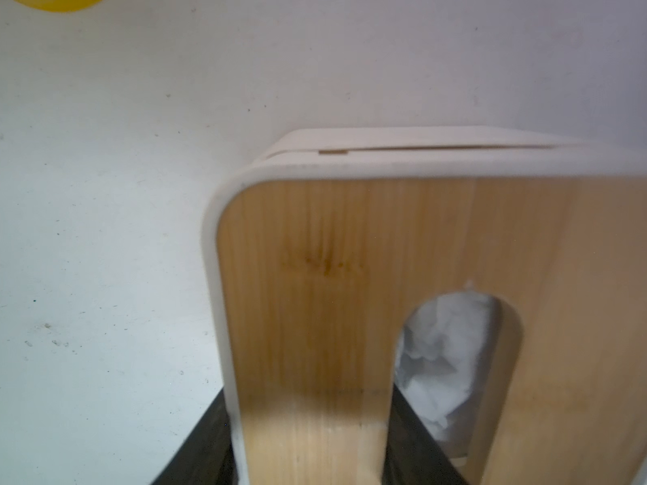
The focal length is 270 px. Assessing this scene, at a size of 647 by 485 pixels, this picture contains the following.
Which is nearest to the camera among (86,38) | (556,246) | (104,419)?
(556,246)

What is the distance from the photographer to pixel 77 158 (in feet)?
0.45

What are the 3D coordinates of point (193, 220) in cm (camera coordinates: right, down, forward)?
(-7.5, -1.2, 15.3)

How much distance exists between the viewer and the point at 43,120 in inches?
5.15

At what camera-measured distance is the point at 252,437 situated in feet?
0.24

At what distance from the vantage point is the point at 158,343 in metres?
0.19

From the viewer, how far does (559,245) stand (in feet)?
0.21

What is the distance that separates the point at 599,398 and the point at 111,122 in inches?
8.40

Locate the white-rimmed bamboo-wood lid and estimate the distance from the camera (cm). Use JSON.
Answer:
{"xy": [308, 251], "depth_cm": 5.8}

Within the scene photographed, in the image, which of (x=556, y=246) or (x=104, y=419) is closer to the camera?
(x=556, y=246)

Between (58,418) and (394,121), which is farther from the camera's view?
(58,418)

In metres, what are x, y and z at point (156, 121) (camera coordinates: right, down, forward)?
(-0.083, -0.056, 0.131)

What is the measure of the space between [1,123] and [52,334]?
0.449 ft

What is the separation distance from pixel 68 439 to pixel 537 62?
1.399ft

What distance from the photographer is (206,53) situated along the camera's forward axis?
0.393ft

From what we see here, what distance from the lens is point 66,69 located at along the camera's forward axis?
122mm

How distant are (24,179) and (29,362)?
0.479ft

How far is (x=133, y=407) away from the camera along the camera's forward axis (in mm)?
222
